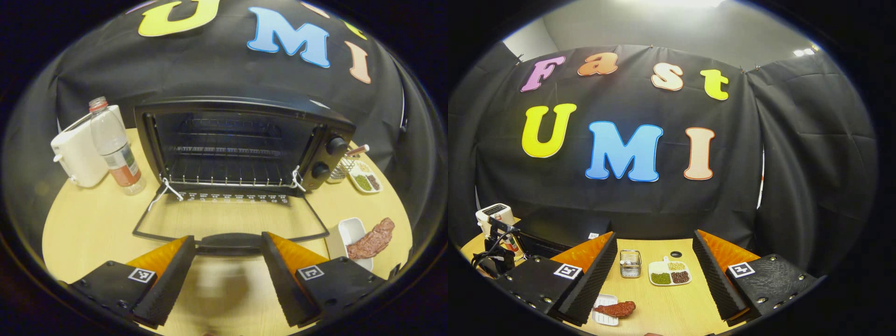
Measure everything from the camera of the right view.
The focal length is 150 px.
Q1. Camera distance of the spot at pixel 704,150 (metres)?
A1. about 0.769m

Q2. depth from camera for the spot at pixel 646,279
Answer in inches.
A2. about 14.8in

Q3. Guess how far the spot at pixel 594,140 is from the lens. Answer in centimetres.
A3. about 59.5cm

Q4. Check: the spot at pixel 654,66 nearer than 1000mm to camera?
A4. yes

